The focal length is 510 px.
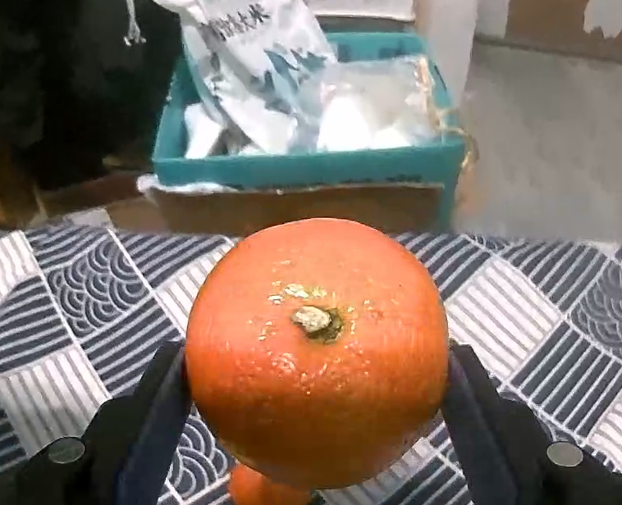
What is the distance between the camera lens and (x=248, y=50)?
0.544m

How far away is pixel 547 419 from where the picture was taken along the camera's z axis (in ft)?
1.013

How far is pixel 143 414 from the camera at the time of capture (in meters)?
0.088

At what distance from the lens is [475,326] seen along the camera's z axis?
0.359 metres

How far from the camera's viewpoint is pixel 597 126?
1.209 meters

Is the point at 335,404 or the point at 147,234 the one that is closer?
the point at 335,404

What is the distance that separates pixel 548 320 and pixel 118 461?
350mm

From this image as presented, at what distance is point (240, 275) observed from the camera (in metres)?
0.106

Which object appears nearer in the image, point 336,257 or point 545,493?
point 545,493

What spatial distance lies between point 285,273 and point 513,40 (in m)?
1.706

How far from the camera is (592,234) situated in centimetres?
94.4

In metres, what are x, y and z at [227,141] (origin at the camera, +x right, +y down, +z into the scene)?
(-0.103, -0.136, 0.609)

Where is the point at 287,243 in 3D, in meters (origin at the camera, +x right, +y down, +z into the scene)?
(-0.005, -0.002, 0.110)

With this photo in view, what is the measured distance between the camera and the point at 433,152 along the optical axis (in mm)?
531

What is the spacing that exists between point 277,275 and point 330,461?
0.131 ft

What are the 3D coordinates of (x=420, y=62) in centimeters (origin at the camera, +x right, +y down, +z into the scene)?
(11.2, -19.2, 48.2)

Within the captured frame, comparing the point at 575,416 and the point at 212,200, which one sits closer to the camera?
the point at 575,416

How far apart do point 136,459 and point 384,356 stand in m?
0.050

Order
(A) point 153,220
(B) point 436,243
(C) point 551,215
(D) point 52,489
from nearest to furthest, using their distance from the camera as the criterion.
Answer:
(D) point 52,489 < (B) point 436,243 < (A) point 153,220 < (C) point 551,215

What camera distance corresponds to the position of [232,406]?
0.098 metres

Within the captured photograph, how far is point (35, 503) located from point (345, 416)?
58 mm

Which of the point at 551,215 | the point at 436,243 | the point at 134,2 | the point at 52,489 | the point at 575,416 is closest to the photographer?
the point at 52,489

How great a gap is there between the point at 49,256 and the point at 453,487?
360 mm
